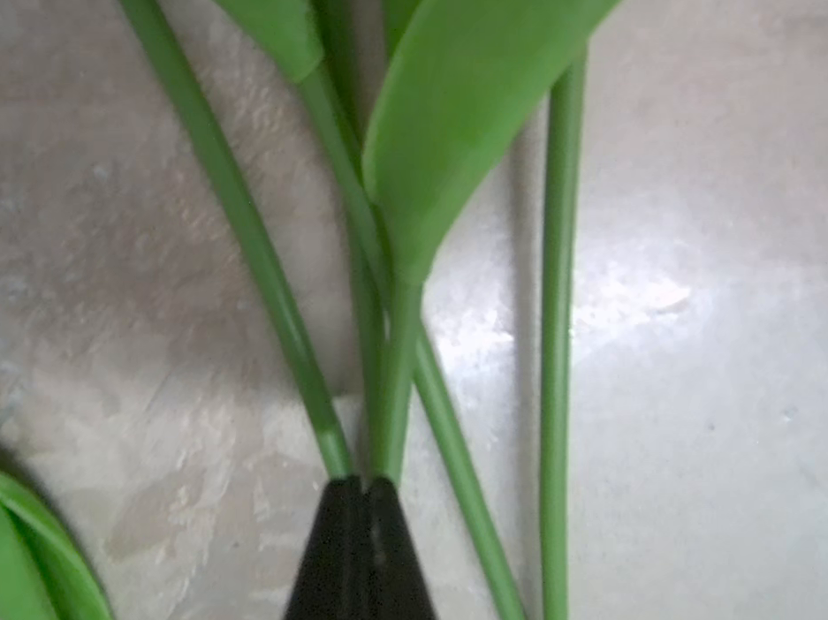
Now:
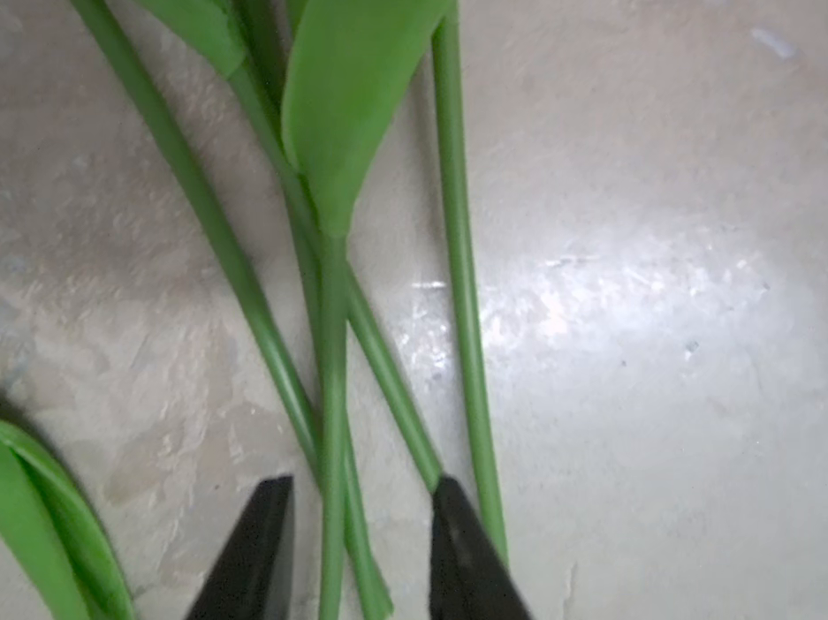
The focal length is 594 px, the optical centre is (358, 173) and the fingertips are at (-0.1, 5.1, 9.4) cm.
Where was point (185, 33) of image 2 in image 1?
[250, 24]
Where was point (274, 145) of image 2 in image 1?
[347, 168]
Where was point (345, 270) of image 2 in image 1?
[416, 323]
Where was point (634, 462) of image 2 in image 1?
[709, 533]
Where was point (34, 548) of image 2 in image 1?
[20, 607]
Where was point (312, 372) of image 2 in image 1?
[360, 427]
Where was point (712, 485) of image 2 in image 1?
[791, 559]
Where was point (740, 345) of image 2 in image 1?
out of view
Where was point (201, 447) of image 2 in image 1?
[222, 500]
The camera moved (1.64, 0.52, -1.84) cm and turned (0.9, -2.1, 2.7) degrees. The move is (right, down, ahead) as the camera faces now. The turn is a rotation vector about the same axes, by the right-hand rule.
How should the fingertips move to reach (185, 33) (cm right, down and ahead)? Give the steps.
Match in image 1: (250, 24)
Lens distortion: small
With the camera's turn undone = (250, 24) rotated by (-0.9, 2.1, -2.7) degrees = (266, 39)
Shift in x = 266 − 185 = 81 px
Pixels from centre = 266 − 358 = -92 px
Depth = (focal length × move right − pixels from centre × move ahead) / shift = (594 × 1.64 − (-92) × (-1.84)) / 81 = (974.16 − 169.28) / 81 = 804.88 / 81 = 9.9 cm
Right of the camera = (x − centre x) × depth / focal length = (185 − 358) × 9.9 / 594 = -2.9 cm
Down from the camera = (y − centre y) × depth / focal length = (33 − 173) × 9.9 / 594 = -2.3 cm
Offset = (right, down, depth) − fingertips = (-2.9, -2.3, 9.9) − (-0.1, 5.1, 9.4) = (-2.8, -7.4, 0.5) cm
Would closing now pinch that exact spot? no
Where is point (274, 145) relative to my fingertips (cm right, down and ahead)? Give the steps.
Match in image 1: (347, 168)
Lens distortion: small
With the camera's turn undone = (347, 168) rotated by (-0.9, 2.1, -2.7) degrees = (369, 177)
Shift in x = 369 − 274 = 95 px
Pixels from centre = 369 − 358 = 11 px
Depth = (focal length × move right − pixels from centre × move ahead) / shift = (594 × 1.64 − 11 × (-1.84)) / 95 = (974.16 − (-20.24)) / 95 = 994.4 / 95 = 10.5 cm
Right of the camera = (x − centre x) × depth / focal length = (274 − 358) × 10.5 / 594 = -1.5 cm
Down from the camera = (y − centre y) × depth / focal length = (145 − 173) × 10.5 / 594 = -0.5 cm
Offset = (right, down, depth) − fingertips = (-1.5, -0.5, 10.5) − (-0.1, 5.1, 9.4) = (-1.4, -5.6, 1.1) cm
Would closing now pinch that exact spot? no
